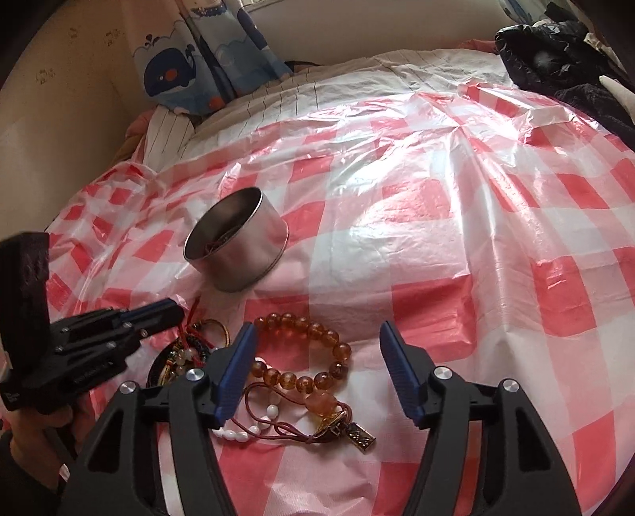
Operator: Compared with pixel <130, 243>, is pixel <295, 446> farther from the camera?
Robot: No.
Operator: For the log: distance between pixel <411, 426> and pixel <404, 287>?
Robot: 84 mm.
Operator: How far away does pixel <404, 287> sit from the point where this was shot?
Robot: 148 mm.
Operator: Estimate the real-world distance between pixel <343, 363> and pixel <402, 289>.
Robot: 59 mm.
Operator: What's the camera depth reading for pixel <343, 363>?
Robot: 138 mm.
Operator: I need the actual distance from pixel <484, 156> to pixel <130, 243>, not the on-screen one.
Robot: 508 mm.
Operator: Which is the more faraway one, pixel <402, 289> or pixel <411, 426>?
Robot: Pixel <402, 289>.
